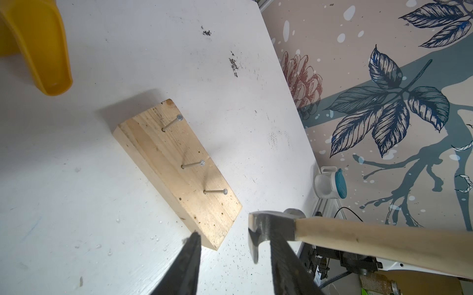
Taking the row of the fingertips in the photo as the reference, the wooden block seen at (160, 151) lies above it.
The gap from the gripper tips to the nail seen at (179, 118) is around 18cm.
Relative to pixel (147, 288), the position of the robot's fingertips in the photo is higher.
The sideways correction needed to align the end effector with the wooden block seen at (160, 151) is 10cm left.
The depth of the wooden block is 21cm.
